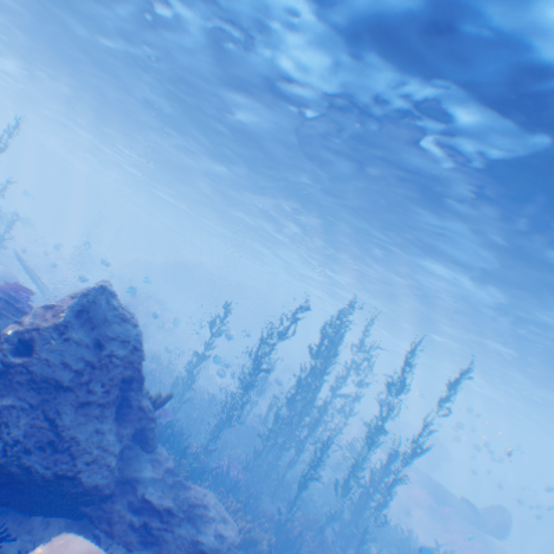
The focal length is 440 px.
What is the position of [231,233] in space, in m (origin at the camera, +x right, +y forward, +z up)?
(-4.91, 45.14, 4.41)

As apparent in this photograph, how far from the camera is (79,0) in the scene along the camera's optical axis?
52.3 ft

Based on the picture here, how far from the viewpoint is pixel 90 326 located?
25.9ft

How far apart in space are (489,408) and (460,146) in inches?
2257

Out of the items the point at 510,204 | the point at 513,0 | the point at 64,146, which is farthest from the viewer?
the point at 64,146

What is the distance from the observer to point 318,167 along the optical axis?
19.0 meters

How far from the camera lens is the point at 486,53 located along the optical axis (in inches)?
382

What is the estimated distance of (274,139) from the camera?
18.7 m

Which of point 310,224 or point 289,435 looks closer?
point 289,435

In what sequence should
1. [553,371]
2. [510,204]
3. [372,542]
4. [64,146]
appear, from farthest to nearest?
1. [64,146]
2. [553,371]
3. [372,542]
4. [510,204]

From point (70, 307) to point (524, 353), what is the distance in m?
28.1

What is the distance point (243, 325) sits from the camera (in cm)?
4731

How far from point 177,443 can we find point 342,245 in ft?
57.2

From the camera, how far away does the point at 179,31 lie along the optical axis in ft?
47.6

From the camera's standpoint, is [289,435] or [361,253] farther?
[361,253]

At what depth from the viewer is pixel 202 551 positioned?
846cm

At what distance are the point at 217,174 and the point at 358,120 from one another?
15084 millimetres

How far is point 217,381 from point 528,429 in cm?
4377

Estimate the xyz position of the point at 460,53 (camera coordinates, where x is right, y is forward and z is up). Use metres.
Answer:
(3.76, 10.00, 4.71)

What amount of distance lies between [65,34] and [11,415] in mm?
19417

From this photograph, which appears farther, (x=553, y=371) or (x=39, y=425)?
(x=553, y=371)

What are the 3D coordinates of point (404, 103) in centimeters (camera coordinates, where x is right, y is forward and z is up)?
(328, 1241, 461)

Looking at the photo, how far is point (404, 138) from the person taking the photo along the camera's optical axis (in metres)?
13.9
